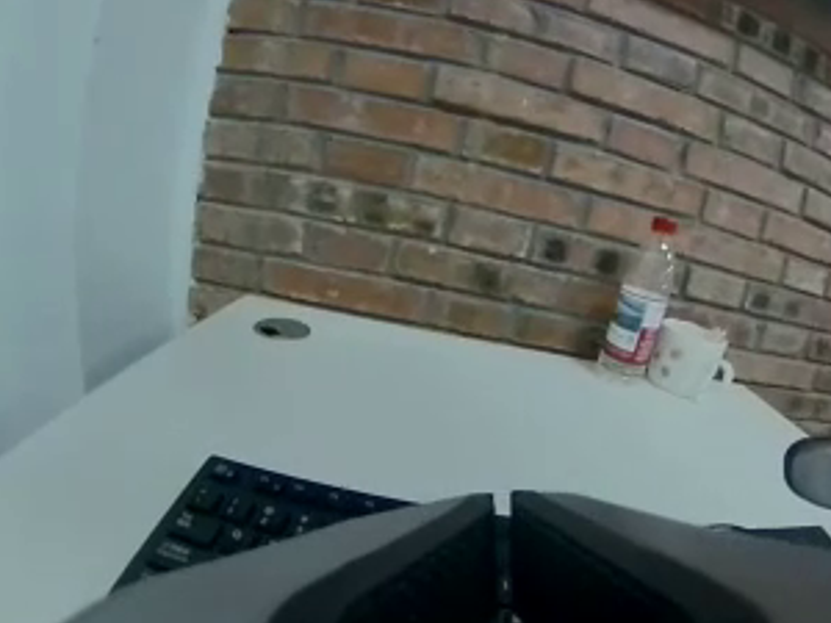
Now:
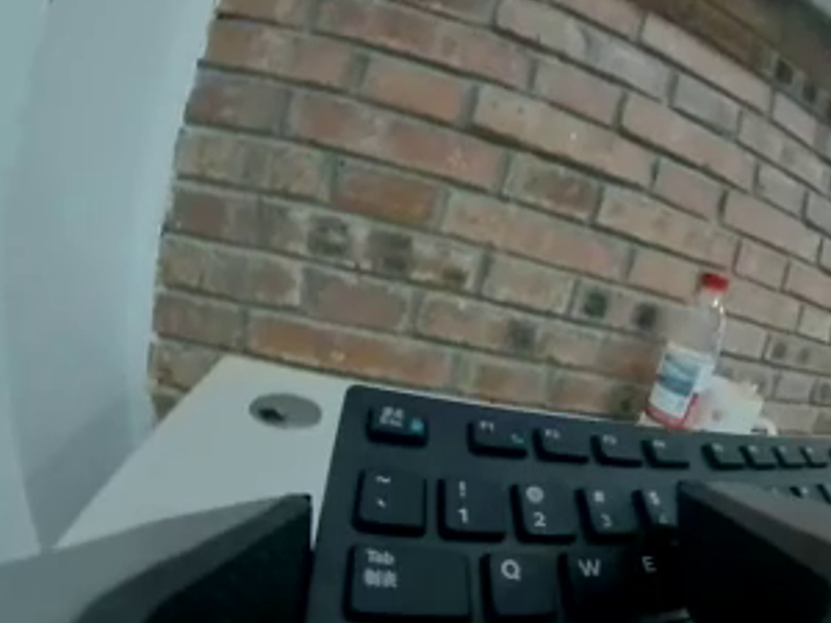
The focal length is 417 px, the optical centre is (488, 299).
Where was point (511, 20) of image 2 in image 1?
[463, 8]
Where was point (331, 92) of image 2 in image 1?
[317, 83]
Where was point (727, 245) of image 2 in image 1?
[691, 194]
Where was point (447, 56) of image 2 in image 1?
[409, 44]
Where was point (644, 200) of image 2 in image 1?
[598, 154]
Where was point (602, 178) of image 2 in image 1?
[555, 136]
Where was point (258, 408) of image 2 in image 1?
[260, 327]
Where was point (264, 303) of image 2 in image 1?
[275, 252]
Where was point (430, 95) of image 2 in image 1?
[397, 78]
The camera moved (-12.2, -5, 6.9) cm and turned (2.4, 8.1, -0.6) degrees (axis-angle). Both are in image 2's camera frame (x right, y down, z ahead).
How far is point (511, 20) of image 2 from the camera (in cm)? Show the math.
In image 1: (463, 8)
Lens distortion: too large to triangulate
Estimated depth ≈ 41.3 cm
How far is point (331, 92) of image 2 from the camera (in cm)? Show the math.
In image 1: (317, 83)
Lens distortion: too large to triangulate
Estimated depth ≈ 39.0 cm
